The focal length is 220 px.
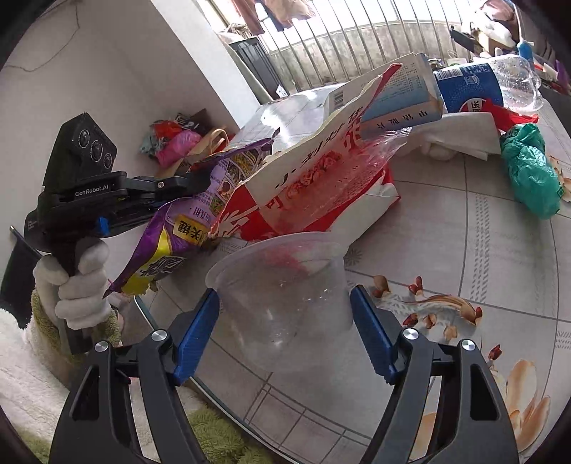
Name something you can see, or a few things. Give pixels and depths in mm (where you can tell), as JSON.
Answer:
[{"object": "table", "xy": [464, 250], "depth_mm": 124}, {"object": "green plastic bag", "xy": [531, 175]}, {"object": "clear plastic cup", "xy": [281, 303]}, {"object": "purple wrapper", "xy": [171, 232]}, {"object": "white-and-blue box", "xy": [399, 93], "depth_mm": 166}, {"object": "red-and-white paper bag", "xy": [321, 171]}]

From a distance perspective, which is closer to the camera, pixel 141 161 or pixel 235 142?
pixel 235 142

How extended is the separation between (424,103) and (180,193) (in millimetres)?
234

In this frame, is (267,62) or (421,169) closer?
(421,169)

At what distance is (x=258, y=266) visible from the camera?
3.92 inches

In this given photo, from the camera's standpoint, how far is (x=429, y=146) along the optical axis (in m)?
0.19

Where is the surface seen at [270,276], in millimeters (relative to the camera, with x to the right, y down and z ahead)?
(-6, 19, 99)

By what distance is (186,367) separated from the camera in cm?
6.5

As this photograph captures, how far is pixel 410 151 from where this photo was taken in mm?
200

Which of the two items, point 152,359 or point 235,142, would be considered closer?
point 152,359

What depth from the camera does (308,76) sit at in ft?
6.67

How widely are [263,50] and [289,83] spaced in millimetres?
864

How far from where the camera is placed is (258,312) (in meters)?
0.10

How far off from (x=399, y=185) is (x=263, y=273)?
0.16 metres

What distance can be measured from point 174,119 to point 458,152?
1571 millimetres

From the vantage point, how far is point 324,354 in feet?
0.35

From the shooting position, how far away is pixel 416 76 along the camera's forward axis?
0.14 meters

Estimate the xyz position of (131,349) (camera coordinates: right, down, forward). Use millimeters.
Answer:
(-59, 45, 62)
